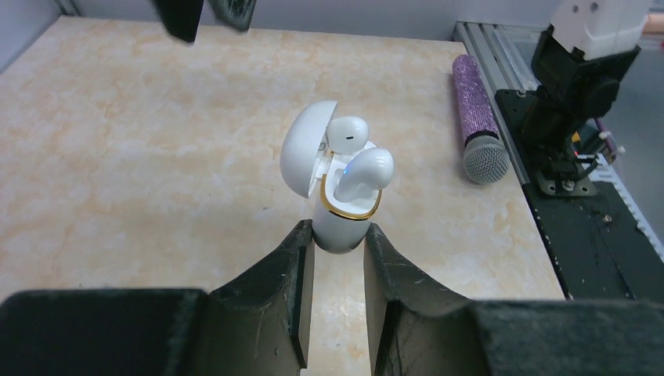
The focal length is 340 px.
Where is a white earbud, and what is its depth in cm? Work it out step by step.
Pixel: (369, 168)
Opposite edges: (339, 183), (393, 162)
Apparent span = √((393 − 339)² + (183 − 162)²) = 58 px
Actual span ≈ 2.0 cm
Distance from the camera = focal length × actual span / apparent span = 340 × 2.0 / 58 = 11.7 cm
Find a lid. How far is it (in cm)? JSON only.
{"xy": [305, 145], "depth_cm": 11.7}
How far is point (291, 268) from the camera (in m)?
0.093
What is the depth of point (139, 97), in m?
0.464
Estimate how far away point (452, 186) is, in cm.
40.4
